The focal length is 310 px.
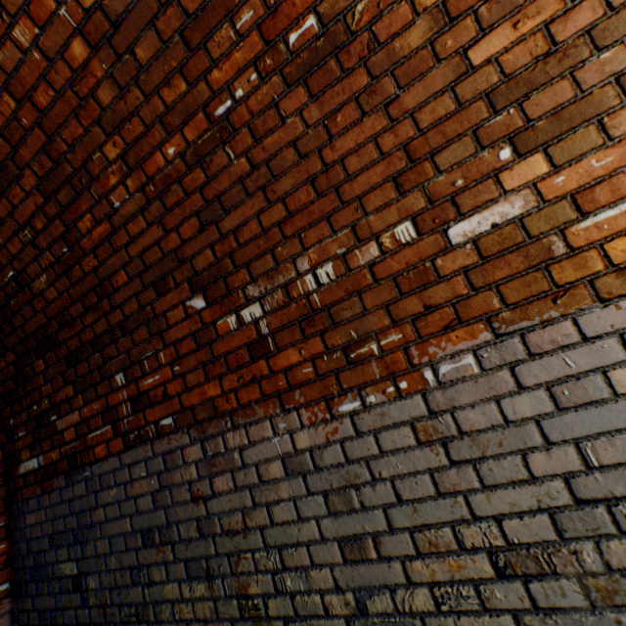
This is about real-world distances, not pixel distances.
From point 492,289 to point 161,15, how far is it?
1791mm

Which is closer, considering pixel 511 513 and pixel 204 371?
pixel 511 513

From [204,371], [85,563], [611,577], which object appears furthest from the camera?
[85,563]

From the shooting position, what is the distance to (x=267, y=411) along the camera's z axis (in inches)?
59.2

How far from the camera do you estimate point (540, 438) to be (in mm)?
1034

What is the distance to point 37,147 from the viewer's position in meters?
1.74

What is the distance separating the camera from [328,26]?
125cm

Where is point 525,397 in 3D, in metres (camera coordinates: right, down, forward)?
(0.72, 0.29, 1.06)

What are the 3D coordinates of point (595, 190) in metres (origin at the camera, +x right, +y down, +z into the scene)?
(0.91, -0.40, 1.01)

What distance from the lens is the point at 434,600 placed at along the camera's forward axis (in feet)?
3.71

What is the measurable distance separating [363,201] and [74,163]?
164 cm

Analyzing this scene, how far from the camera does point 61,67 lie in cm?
152

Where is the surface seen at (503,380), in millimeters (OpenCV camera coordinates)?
(664, 234, 1092)

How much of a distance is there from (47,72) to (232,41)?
98 cm

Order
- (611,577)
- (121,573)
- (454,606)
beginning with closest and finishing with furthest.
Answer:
1. (611,577)
2. (454,606)
3. (121,573)

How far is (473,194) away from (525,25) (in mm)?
563

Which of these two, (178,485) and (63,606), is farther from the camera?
(63,606)

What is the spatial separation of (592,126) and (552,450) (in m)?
1.06

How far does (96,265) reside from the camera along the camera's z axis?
1.95 metres

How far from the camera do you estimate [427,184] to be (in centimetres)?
122

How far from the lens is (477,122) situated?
1.15m

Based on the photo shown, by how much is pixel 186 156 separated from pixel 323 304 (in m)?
1.03

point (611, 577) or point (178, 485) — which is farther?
point (178, 485)
